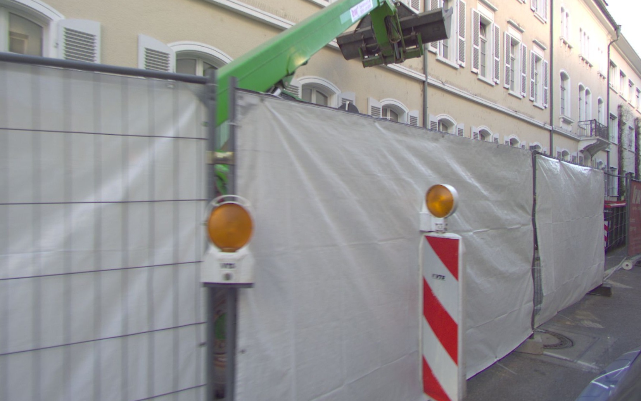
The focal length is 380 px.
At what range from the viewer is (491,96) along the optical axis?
48.6 ft

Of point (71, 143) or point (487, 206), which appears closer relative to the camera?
point (71, 143)

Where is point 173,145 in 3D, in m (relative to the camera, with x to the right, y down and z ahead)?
(-0.61, -0.22, 1.55)

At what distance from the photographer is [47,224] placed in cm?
144

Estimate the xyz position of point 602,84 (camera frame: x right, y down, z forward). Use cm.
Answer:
(1854, -739, 2657)

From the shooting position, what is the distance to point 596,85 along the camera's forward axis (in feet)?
83.1

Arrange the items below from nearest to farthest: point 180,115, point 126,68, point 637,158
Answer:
point 126,68
point 180,115
point 637,158

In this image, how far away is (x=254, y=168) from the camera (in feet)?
6.03

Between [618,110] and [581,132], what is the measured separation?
11467 mm

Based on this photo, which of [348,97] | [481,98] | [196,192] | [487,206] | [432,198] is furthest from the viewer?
[481,98]

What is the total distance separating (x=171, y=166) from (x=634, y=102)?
1741 inches

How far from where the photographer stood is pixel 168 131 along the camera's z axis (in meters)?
1.66

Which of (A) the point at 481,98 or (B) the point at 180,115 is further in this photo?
(A) the point at 481,98

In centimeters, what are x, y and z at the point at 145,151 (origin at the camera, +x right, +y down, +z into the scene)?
(-76, -20, 161)

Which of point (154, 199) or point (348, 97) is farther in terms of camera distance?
point (348, 97)

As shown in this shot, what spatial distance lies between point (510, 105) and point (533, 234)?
13.7 m

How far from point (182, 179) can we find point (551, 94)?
2210 cm

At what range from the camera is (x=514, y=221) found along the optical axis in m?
3.60

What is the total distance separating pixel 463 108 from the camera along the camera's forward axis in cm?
1334

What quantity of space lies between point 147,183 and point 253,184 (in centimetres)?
43

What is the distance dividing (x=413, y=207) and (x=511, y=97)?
15.8m

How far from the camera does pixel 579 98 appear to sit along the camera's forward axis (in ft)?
75.2

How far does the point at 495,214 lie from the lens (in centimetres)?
330
